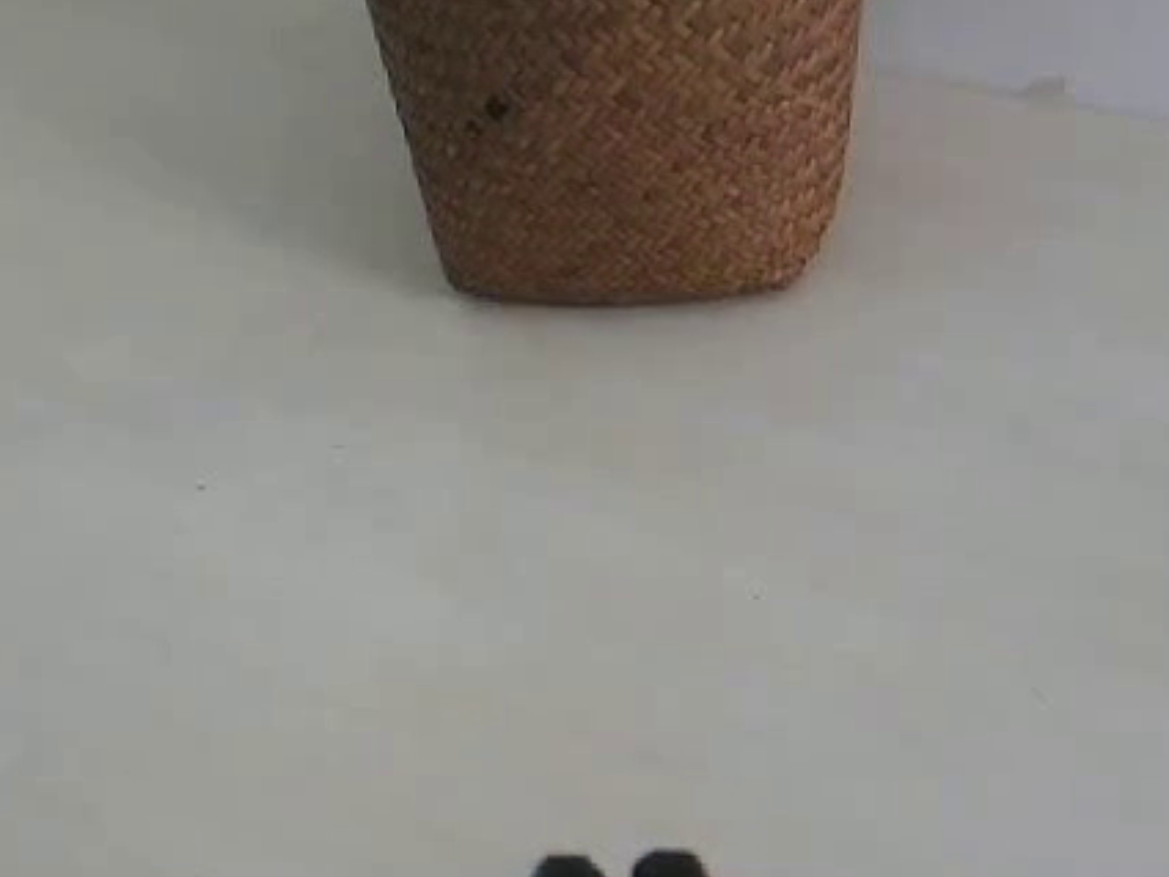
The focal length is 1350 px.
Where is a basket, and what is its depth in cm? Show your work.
Location: (609, 125)
Edges: (408, 145), (848, 145)
Size in pixels = 848 - 408 = 440 px
Actual size ~ 18.5 cm
Depth = focal length * actual size / size in pixels = 1350 * 18.5 / 440 = 56.8 cm
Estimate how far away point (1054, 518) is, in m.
0.496
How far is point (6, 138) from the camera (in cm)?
75.8
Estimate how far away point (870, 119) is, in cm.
68.9
